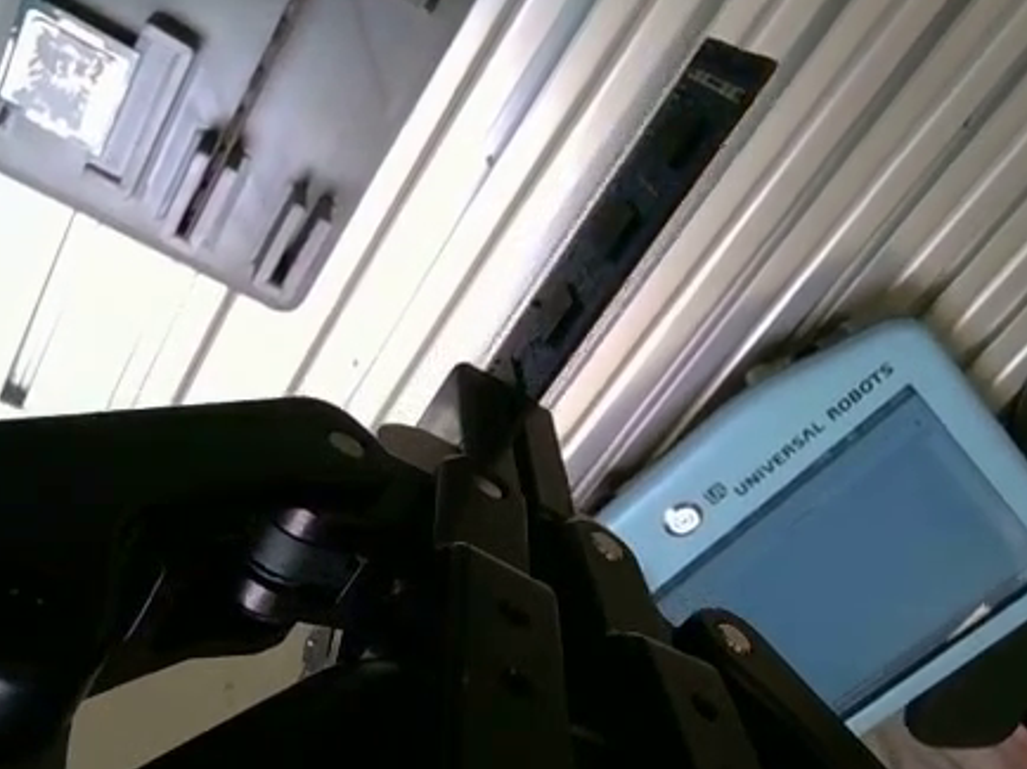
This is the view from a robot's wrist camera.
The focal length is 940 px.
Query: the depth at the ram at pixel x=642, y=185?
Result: approx. 13.5 cm
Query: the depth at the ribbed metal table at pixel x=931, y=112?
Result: approx. 35.7 cm
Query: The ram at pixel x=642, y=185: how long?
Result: approx. 5.7 cm
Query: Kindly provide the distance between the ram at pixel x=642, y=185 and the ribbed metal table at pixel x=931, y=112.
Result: approx. 28.8 cm
